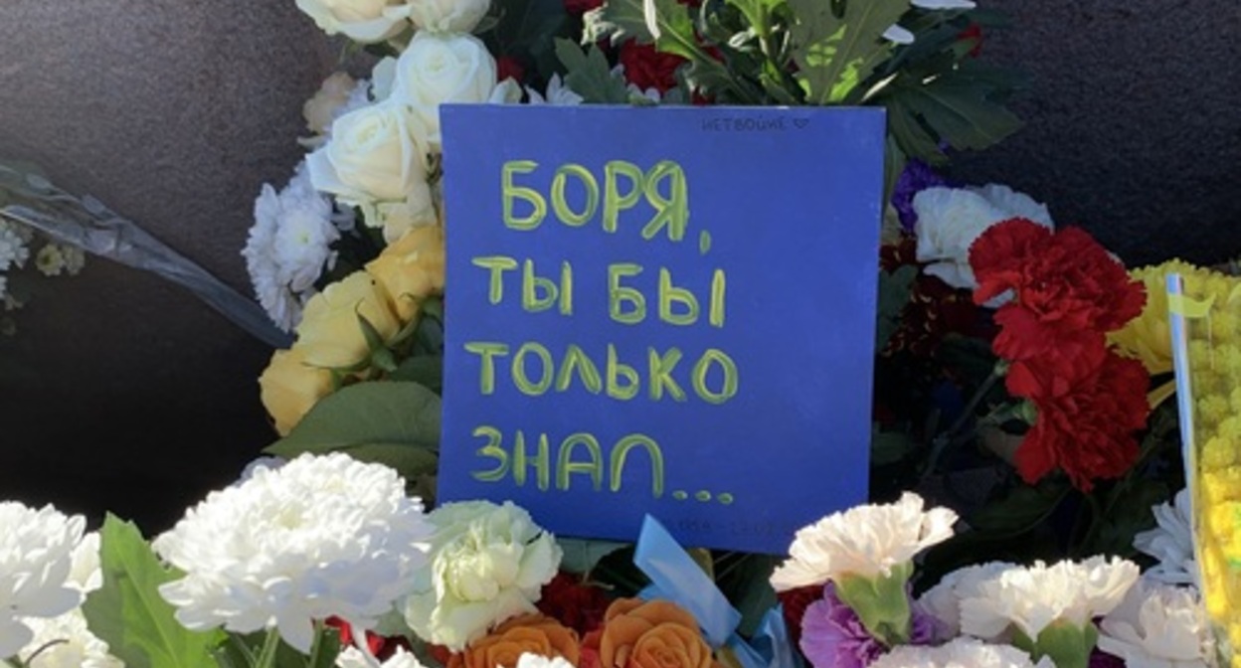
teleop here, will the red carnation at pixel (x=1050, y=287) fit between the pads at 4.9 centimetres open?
No.
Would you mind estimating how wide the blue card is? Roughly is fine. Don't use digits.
Twenty centimetres.
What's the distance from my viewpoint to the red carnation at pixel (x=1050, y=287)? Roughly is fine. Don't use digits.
One hundred five centimetres.
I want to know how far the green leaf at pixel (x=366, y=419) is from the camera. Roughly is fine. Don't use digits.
One hundred fourteen centimetres.
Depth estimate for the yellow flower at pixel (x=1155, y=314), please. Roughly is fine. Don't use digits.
One hundred eleven centimetres.
